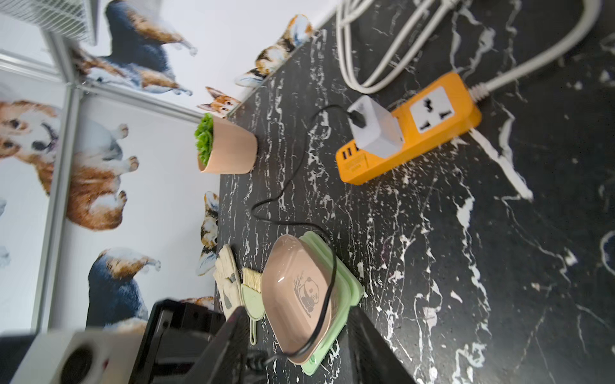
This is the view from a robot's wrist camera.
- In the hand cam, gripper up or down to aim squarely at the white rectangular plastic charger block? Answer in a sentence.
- As shown by the wrist cam, the gripper reaches the white rectangular plastic charger block in aim by moving up.
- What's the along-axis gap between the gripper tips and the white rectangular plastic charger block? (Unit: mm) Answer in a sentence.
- Measured along the approach axis, the fingertips are short of the white rectangular plastic charger block by 151 millimetres.
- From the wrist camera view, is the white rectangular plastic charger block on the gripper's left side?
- No
